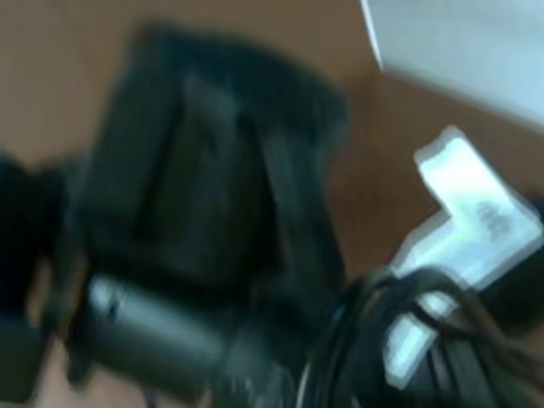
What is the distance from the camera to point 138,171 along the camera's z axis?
172mm

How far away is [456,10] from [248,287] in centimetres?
71.7

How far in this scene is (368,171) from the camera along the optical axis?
781 millimetres

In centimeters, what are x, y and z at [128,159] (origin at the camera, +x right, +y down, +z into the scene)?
(-3.8, -1.2, 17.2)

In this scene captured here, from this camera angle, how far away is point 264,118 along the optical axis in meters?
0.164

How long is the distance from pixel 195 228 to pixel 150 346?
4.5cm

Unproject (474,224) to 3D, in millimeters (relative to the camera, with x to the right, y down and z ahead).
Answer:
(68, 7, 210)

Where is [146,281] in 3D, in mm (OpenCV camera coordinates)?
(-37, 23, 193)

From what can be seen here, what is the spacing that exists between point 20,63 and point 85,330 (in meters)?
0.692

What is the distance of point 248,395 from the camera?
0.198 m

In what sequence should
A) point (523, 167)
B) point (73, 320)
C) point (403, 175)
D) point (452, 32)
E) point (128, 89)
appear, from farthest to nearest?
point (452, 32)
point (403, 175)
point (523, 167)
point (73, 320)
point (128, 89)

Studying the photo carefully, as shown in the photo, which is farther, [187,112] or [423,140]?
[423,140]

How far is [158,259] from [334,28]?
899 millimetres

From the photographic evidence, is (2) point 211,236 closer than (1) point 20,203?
Yes

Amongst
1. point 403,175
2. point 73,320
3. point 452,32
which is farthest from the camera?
point 452,32

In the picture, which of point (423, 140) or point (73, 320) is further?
point (423, 140)

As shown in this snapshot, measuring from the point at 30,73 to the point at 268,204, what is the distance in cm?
72.5

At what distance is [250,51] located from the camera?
0.640ft

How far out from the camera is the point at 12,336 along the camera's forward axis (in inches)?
7.10

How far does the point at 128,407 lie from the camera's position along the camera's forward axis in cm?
61.2

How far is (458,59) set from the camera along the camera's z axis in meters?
0.857

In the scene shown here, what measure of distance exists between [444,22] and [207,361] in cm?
75.3

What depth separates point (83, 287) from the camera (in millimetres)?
195
